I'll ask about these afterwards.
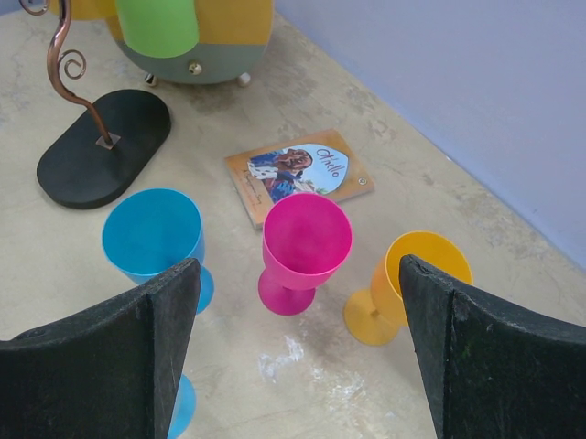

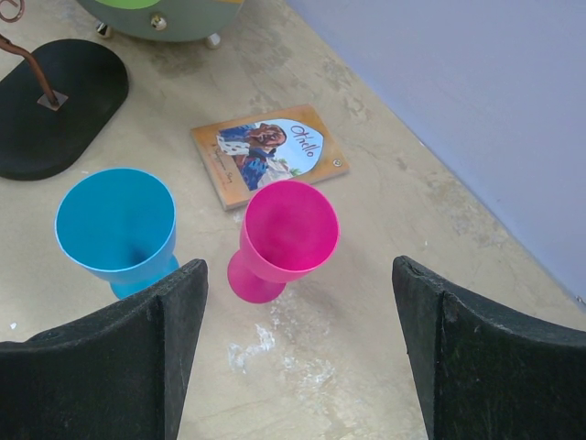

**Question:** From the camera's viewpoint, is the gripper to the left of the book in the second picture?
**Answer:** No

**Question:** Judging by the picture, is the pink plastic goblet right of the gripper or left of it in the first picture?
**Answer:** Right

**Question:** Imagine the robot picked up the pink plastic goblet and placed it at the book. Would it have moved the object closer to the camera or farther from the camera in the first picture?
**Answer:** Farther

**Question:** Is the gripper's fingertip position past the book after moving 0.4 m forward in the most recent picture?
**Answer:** Yes

